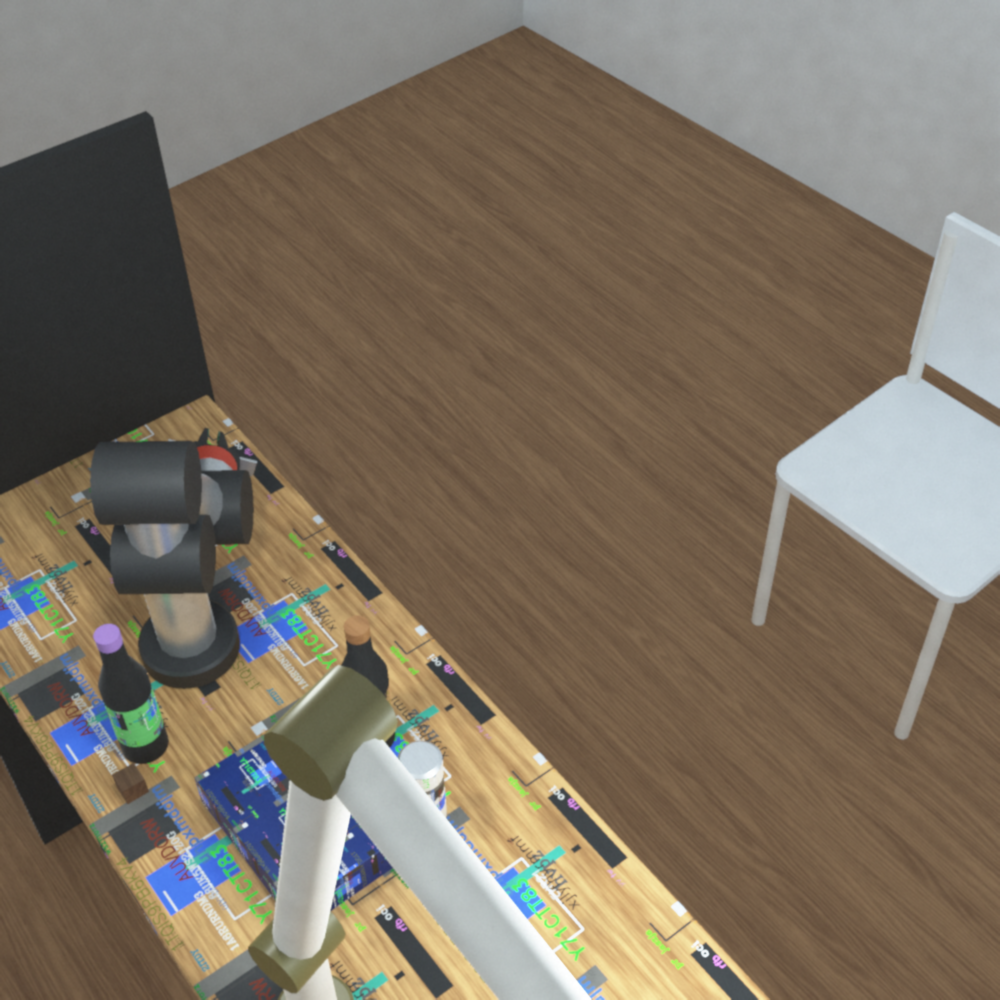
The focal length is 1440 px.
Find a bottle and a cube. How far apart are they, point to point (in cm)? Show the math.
Bottle: pixel (129, 699), depth: about 172.0 cm
Cube: pixel (130, 783), depth: about 176.6 cm
Difference across the image: about 11.0 cm
Depth difference = 176.6 - 172.0 = 4.6 cm
Total distance = sqrt(difference across the image^2 + depth difference^2) = sqrt(11.0^2 + 4.6^2) = 11.9 cm
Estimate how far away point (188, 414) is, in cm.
225.3
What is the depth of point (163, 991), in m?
2.513
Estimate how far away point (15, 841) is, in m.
2.716
